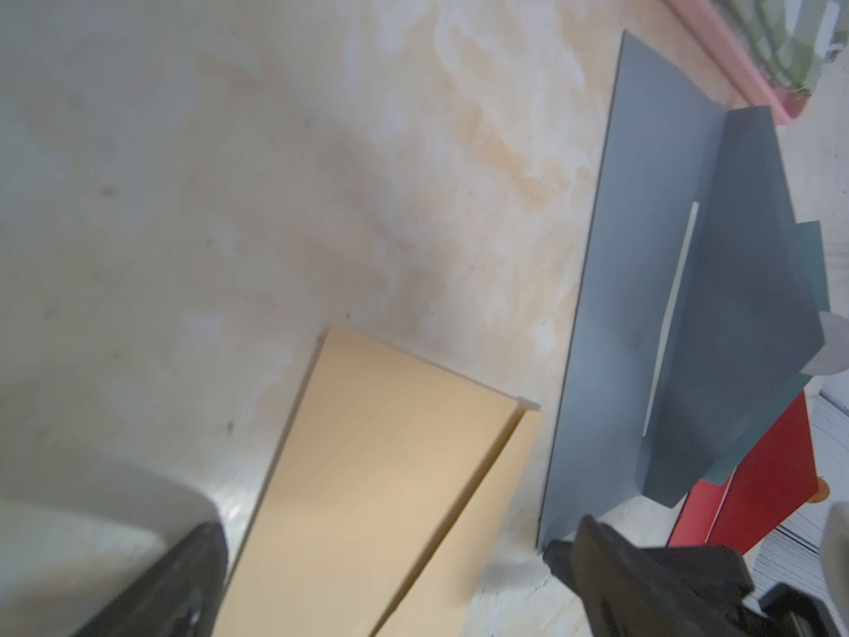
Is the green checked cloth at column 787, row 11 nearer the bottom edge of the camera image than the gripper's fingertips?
No.
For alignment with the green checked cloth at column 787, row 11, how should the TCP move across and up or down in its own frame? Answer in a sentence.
Adjust 7.5 inches right and 5.3 inches up.
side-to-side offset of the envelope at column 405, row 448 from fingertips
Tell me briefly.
Roughly 0.2 inches right.
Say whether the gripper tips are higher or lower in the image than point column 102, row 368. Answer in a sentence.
The gripper tips are lower in the image.
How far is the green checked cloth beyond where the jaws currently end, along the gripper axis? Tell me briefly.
Approximately 6.4 inches.
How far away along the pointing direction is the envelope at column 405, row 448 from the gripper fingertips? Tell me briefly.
About 1.2 inches, forward only.
